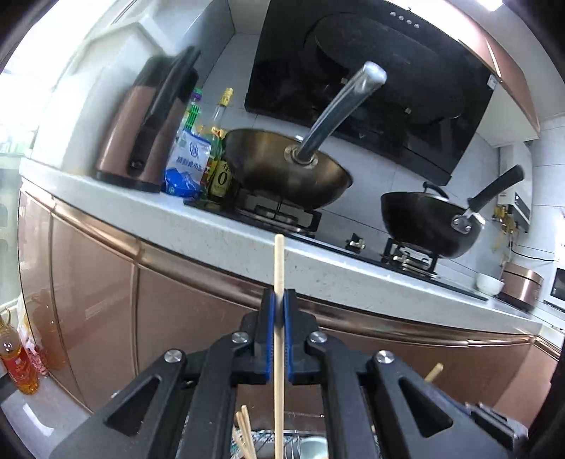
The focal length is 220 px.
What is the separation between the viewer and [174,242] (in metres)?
0.23

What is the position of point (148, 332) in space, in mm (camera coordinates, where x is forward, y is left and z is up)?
(249, 189, -136)

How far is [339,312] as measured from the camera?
0.773 ft

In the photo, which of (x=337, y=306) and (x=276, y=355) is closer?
(x=276, y=355)

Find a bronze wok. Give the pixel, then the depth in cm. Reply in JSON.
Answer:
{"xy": [286, 173], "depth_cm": 40.7}

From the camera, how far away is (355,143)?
2.445 feet

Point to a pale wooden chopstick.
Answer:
(279, 318)

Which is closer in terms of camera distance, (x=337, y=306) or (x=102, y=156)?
(x=337, y=306)

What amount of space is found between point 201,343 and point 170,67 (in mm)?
426

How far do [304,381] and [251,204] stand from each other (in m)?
0.55

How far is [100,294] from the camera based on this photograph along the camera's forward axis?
245mm

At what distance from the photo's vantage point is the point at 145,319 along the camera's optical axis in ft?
0.81

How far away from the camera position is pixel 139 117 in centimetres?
26.1

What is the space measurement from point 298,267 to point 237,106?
789 millimetres

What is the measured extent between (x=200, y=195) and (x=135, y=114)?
303 mm

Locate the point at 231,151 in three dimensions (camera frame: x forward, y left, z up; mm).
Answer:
(435, 104, 186)

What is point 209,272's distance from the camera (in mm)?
233

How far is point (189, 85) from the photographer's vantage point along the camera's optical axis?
31.2 cm

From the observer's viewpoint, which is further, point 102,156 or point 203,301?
point 102,156
